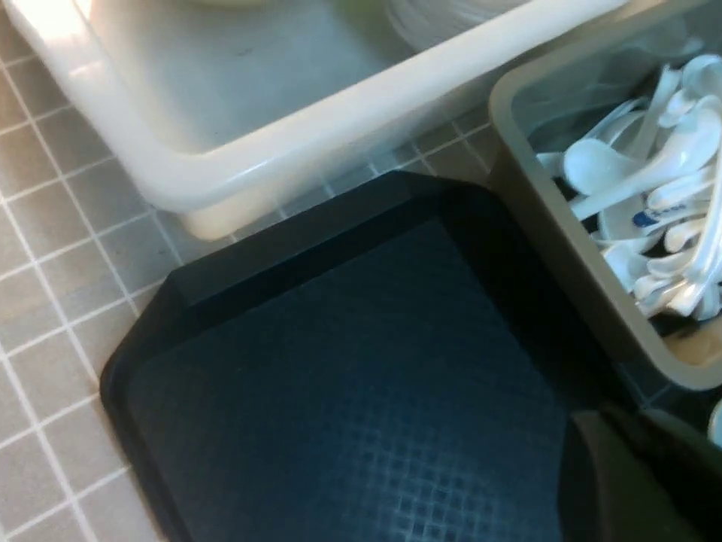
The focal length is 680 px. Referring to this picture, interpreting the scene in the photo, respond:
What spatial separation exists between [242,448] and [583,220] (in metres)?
0.287

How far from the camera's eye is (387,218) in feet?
1.540

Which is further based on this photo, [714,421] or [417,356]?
[417,356]

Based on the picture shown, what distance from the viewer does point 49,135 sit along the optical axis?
1.543 ft

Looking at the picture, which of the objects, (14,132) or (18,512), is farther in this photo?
(14,132)

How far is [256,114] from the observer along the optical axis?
50.2cm

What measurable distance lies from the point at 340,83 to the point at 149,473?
30.9 centimetres

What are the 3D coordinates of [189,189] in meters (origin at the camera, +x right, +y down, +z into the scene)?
(-0.079, -0.038, 0.319)

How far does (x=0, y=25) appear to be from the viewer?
49.1 centimetres

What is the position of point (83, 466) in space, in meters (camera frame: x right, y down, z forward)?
(-0.164, 0.115, 0.405)

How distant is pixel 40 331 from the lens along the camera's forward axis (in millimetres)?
427

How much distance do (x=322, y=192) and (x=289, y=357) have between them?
4.81 inches

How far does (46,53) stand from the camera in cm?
33.0

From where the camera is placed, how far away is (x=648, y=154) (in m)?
0.501

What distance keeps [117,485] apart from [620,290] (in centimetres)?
31.6

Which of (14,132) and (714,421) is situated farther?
(14,132)

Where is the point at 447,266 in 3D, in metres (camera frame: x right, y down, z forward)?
(0.062, -0.003, 0.485)

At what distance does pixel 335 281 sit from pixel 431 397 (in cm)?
10.2

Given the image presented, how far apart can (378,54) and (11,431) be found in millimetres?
368

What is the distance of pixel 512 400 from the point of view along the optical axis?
46.1 cm

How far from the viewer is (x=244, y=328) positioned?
44.7 centimetres
